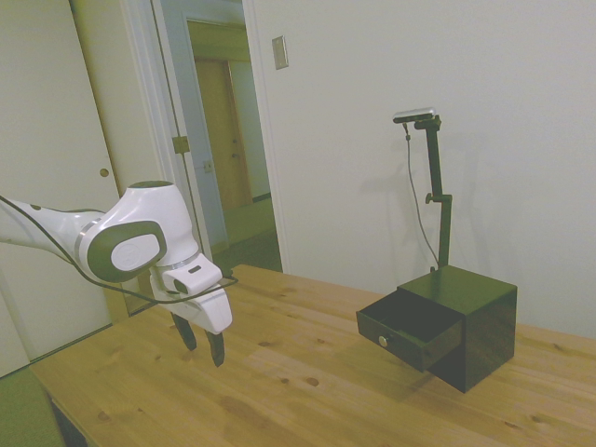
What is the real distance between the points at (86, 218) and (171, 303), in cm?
21.2
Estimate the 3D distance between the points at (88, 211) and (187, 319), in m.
0.269
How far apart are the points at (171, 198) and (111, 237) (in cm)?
10.9
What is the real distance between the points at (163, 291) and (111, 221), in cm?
21.1
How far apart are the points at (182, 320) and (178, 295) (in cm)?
8.4
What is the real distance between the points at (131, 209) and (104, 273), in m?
0.099
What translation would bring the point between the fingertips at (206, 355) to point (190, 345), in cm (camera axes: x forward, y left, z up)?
1.9, 3.6, 1.2
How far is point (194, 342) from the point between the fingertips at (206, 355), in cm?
4.2
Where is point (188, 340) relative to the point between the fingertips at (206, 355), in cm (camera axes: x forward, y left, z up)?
1.4, 3.8, 2.4
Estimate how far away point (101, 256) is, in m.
0.502
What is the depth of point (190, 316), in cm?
64.5
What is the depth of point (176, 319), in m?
0.713
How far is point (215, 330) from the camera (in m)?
0.602
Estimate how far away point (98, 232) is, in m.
0.510
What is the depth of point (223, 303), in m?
0.606
